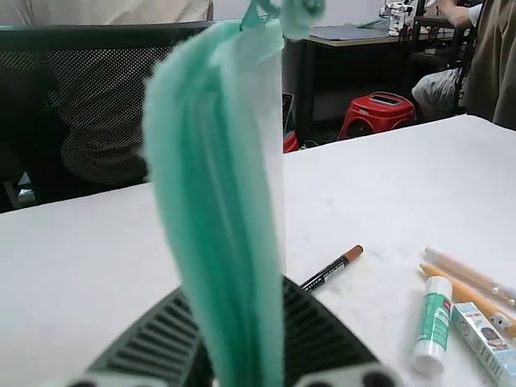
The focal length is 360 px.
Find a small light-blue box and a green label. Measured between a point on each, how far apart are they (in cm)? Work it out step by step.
Small light-blue box: pixel (488, 346), depth ≈ 23.8 cm
Green label: pixel (431, 323), depth ≈ 25.4 cm
Gap across the image ≈ 3.1 cm
Depth gap = 25.4 − 23.8 = 1.6 cm
Total distance = √(gap across the image² + depth gap²) = √(3.1² + 1.6²) = 3.5 cm
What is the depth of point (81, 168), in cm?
73.9
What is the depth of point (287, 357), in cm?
9.1
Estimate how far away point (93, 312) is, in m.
0.29
